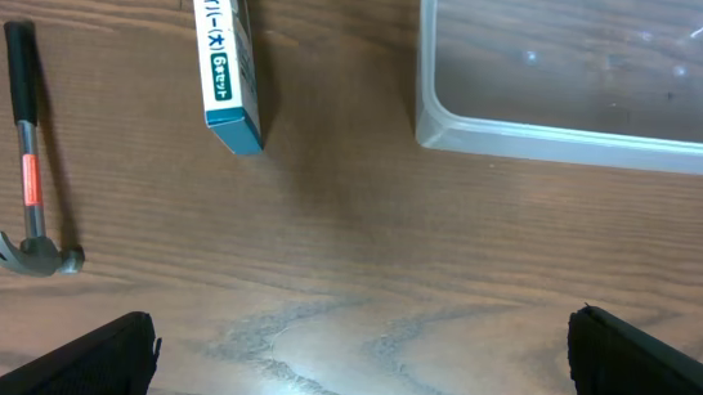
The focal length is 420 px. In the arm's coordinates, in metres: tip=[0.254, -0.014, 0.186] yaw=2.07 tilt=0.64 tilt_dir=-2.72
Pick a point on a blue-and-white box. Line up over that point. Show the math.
Blue-and-white box: pixel (225, 53)
Spot straight below the gripper: (344, 281)
Offset right in the image ~ -0.069 m
Offset up in the image ~ 0.126 m
Image right, in the arm's axes = (cos(yaw), sin(yaw)) = (cos(2.07), sin(2.07)) = (-0.479, 0.878)
Image up, in the arm's axes = (-sin(yaw), cos(yaw)) = (-0.878, -0.479)
Move = offset right * image right + offset up * image up = -0.069 * (-0.479, 0.878) + 0.126 * (-0.878, -0.479) = (-0.078, -0.121) m
Target = tip + move = (0.254, -0.014) + (-0.078, -0.121) = (0.176, -0.135) m
Distance to move = sqrt((-0.078)**2 + (-0.121)**2) = 0.144 m
Lined up before moving (within 0.02 m)? 0.144 >= 0.02, so no
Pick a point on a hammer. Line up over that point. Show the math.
Hammer: pixel (28, 153)
Spot straight below the gripper: (344, 281)
Offset right in the image ~ -0.207 m
Offset up in the image ~ 0.081 m
Image right, in the arm's axes = (cos(yaw), sin(yaw)) = (cos(2.07), sin(2.07)) = (-0.479, 0.878)
Image up, in the arm's axes = (-sin(yaw), cos(yaw)) = (-0.878, -0.479)
Move = offset right * image right + offset up * image up = -0.207 * (-0.479, 0.878) + 0.081 * (-0.878, -0.479) = (0.028, -0.221) m
Target = tip + move = (0.254, -0.014) + (0.028, -0.221) = (0.282, -0.235) m
Distance to move = sqrt(0.028**2 + (-0.221)**2) = 0.223 m
Lined up before moving (within 0.02 m)? 0.223 >= 0.02, so no
